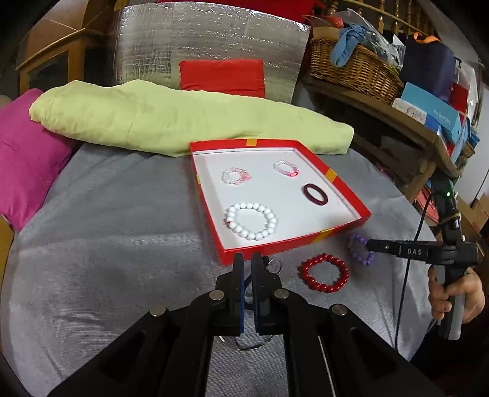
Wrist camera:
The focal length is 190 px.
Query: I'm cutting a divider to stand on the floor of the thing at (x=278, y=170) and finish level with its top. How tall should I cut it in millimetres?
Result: 23 mm
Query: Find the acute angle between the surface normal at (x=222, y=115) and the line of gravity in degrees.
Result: 25°
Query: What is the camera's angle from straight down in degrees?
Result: 51°
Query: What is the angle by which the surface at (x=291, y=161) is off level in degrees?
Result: 0°
